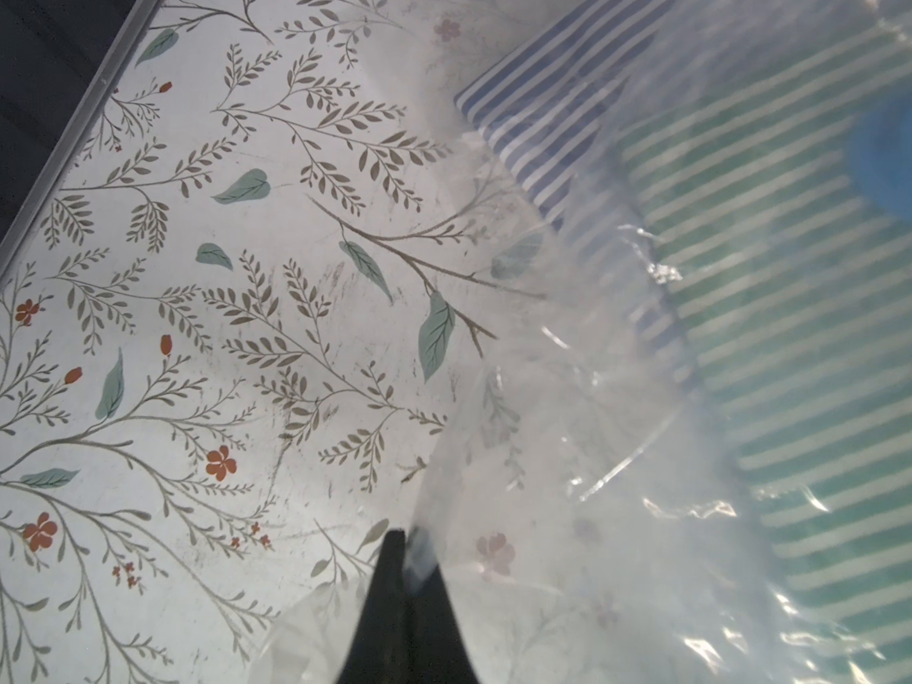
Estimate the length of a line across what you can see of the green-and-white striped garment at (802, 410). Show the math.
Actual size ≈ 18.5 cm
Edge pixels: (802, 58), (802, 615)
Size in the image = 615 - 58 = 557 px
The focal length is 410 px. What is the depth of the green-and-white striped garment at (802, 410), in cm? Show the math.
Depth = focal length · actual size / size in the image = 410 · 18.5 / 557 = 13.6 cm
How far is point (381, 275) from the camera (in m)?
0.205
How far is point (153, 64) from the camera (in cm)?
25.5
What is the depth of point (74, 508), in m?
0.194
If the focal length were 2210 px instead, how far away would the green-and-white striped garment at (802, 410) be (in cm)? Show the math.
Depth = focal length · actual size / size in the image = 2210 · 18.5 / 557 = 73.4 cm
